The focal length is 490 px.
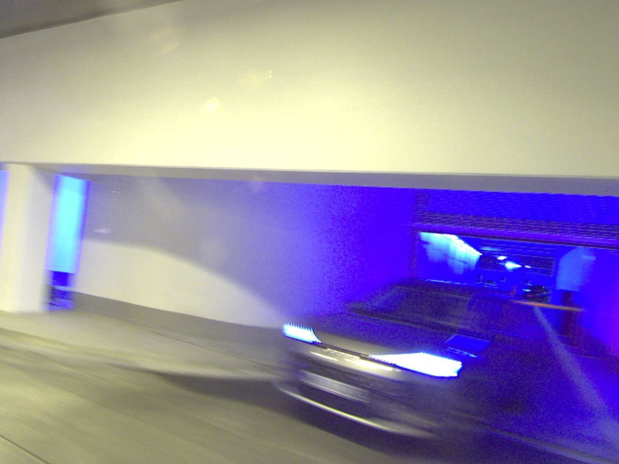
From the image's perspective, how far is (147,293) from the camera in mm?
7924

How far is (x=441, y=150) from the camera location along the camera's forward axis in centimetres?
453

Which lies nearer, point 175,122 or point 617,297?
point 175,122

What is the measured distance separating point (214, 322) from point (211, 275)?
743mm

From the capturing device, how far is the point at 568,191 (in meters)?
4.48

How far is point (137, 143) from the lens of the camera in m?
6.23

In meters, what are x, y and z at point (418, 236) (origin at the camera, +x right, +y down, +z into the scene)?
(2.60, 0.12, 11.99)

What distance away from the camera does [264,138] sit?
17.5 feet

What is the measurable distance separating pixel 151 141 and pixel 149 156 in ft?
0.60

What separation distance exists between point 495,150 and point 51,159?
602 centimetres

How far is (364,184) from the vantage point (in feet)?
17.6

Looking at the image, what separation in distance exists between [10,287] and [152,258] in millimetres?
2227

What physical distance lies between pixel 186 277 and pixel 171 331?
34.7 inches

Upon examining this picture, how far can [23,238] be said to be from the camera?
7.29 m

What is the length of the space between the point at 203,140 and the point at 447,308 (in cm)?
423

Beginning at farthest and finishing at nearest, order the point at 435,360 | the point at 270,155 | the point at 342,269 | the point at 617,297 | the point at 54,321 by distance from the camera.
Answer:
the point at 617,297 > the point at 342,269 > the point at 54,321 > the point at 270,155 > the point at 435,360

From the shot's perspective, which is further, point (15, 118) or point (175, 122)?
point (15, 118)

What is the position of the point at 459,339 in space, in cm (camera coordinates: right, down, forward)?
(142, 99, 473)

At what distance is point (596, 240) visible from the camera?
997 centimetres

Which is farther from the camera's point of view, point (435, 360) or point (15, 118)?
point (15, 118)

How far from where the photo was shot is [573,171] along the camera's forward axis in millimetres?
4059

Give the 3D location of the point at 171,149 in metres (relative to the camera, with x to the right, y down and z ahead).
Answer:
(-1.71, -0.98, 5.93)

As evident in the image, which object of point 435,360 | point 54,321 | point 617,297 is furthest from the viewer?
point 617,297
